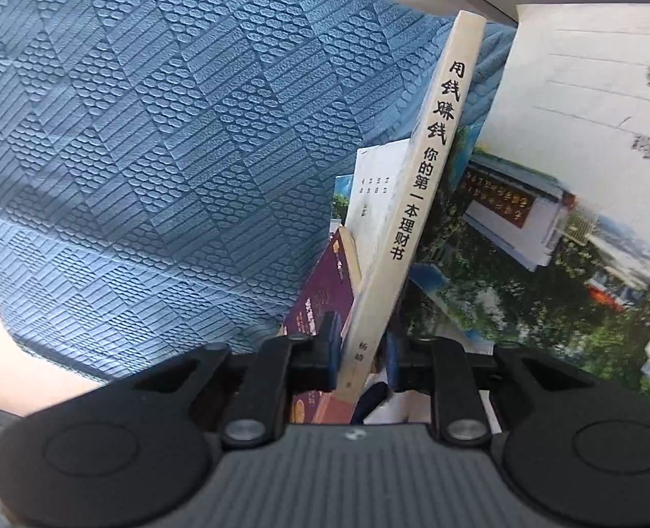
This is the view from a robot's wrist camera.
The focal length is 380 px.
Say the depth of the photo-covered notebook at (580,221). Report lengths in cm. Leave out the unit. 13.1
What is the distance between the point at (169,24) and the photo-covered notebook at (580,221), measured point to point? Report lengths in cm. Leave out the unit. 33.5
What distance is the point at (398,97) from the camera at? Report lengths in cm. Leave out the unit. 31.2
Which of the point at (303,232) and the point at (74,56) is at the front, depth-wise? point at (74,56)
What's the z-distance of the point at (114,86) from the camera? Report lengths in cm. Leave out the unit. 28.3
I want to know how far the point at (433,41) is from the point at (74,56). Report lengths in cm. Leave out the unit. 33.4
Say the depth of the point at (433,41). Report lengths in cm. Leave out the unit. 26.9
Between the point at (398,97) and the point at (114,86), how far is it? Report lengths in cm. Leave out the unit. 26.7
